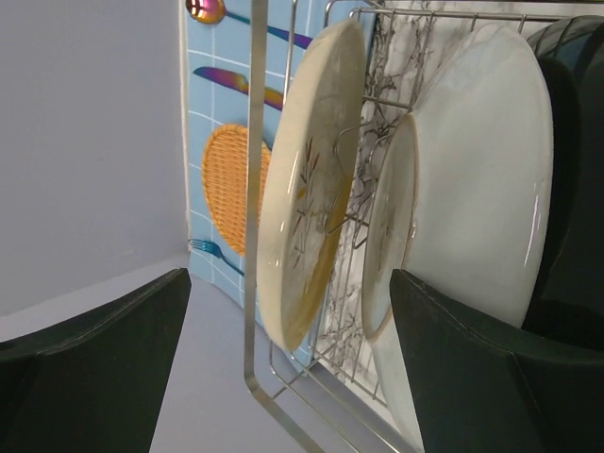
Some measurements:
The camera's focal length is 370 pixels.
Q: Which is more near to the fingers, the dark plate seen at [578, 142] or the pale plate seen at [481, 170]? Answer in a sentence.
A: Checking the dark plate seen at [578, 142] against the pale plate seen at [481, 170], the one nearer my gripper is the pale plate.
